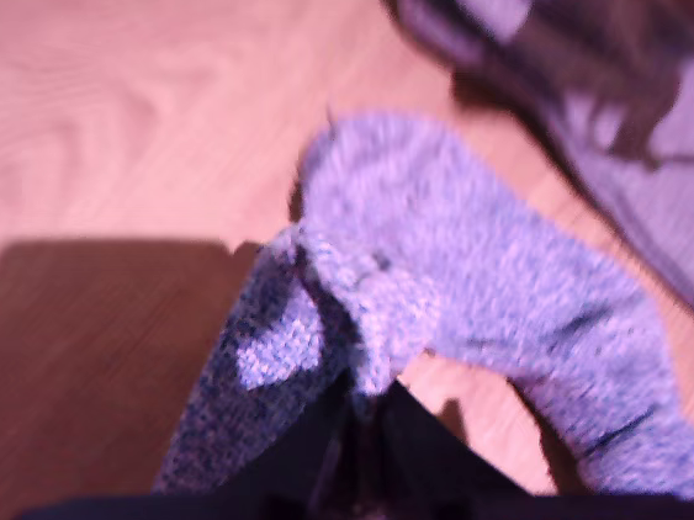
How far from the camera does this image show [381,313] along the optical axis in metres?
0.111

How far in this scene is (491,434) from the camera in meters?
0.216

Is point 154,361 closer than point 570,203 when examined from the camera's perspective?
Yes

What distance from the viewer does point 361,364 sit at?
107mm

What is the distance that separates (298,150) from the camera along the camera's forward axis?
235 millimetres

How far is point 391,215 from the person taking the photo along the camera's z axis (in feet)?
0.710

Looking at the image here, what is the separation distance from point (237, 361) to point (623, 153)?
7.73 inches

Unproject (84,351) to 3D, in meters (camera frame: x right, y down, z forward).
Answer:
(-0.092, 0.032, 0.196)

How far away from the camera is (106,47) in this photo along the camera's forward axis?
0.231 meters

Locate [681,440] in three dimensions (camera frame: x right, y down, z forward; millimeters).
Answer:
(106, 57, 178)

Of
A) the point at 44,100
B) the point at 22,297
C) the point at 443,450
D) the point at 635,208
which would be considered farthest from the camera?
the point at 635,208

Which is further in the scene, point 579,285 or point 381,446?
point 579,285

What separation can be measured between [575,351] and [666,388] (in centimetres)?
3.9

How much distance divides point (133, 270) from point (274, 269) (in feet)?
0.317

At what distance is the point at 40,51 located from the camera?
8.85 inches

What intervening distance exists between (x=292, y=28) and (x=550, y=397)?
7.40 inches

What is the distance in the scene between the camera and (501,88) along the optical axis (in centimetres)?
24.8

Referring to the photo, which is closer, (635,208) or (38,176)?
(38,176)

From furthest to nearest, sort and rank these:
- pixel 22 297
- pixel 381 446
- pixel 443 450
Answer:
1. pixel 22 297
2. pixel 381 446
3. pixel 443 450

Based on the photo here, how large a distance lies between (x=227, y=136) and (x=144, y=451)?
12.5cm

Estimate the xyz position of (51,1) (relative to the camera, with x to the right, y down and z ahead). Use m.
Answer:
(-0.122, -0.107, 0.232)

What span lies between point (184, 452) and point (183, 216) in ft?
0.351

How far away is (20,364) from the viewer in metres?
0.191
